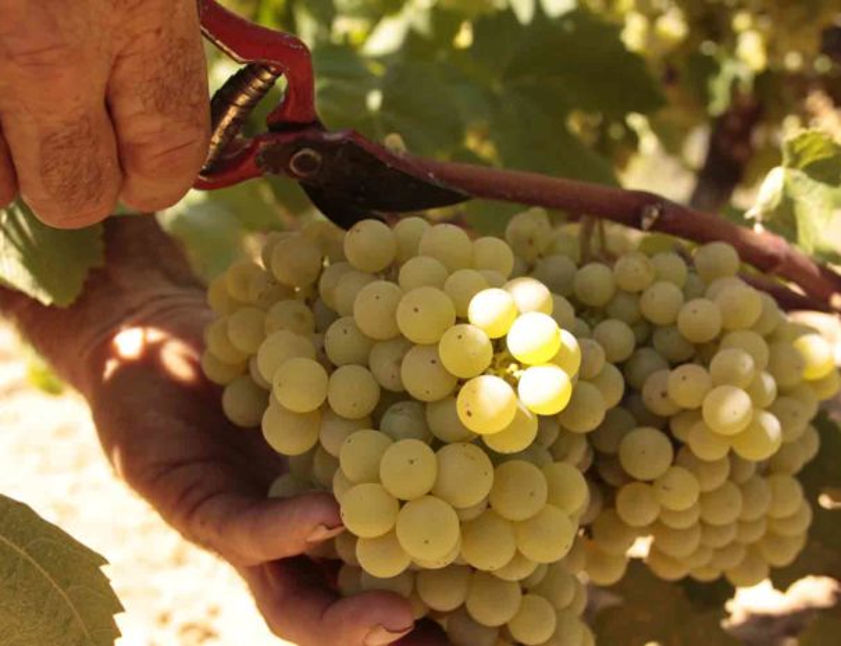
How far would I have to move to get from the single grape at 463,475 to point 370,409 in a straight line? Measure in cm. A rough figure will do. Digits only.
3
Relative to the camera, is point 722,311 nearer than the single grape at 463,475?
No.
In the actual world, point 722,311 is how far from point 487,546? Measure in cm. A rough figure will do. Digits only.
10
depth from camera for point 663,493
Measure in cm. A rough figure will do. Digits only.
44
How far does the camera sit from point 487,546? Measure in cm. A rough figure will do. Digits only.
39
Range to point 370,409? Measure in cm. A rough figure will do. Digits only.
41
